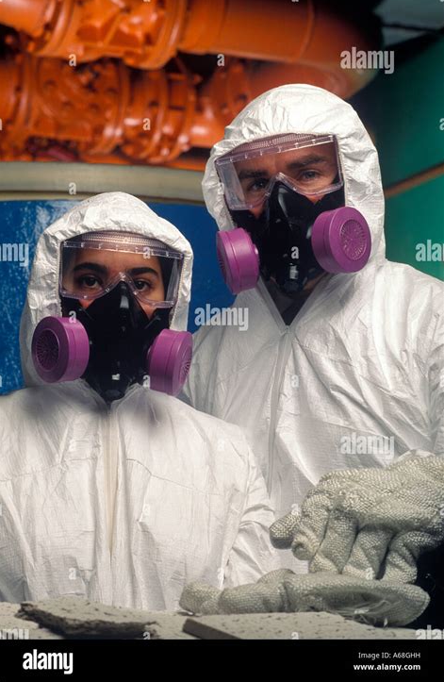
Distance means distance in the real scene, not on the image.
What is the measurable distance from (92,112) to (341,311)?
133 centimetres

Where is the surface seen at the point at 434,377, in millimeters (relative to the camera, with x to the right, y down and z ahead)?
(511, 89, 2815)

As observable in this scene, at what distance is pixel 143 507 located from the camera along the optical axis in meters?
2.61

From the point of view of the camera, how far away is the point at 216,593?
7.18 feet

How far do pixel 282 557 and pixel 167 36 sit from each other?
1.75m

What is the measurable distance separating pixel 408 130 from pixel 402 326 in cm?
100

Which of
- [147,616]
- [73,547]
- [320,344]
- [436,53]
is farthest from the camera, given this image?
[436,53]

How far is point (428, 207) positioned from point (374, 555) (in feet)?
5.87

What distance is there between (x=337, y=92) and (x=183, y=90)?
1.74ft

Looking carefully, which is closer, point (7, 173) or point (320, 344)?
point (320, 344)

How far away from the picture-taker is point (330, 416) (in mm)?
2946

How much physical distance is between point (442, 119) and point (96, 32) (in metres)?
1.10

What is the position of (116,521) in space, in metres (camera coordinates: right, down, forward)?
(-0.23, 0.40, 2.58)

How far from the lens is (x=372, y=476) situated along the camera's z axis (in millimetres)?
2162

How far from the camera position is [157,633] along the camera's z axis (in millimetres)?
1949

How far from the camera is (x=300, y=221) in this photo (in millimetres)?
2920

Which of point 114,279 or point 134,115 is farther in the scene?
point 134,115

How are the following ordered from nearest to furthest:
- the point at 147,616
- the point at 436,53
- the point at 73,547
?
1. the point at 147,616
2. the point at 73,547
3. the point at 436,53

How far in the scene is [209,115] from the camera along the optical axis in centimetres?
398

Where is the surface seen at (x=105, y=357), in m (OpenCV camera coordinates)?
(-0.26, 0.04, 2.64)

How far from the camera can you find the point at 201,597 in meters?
2.19

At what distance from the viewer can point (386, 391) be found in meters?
2.88

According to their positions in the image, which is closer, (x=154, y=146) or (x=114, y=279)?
(x=114, y=279)
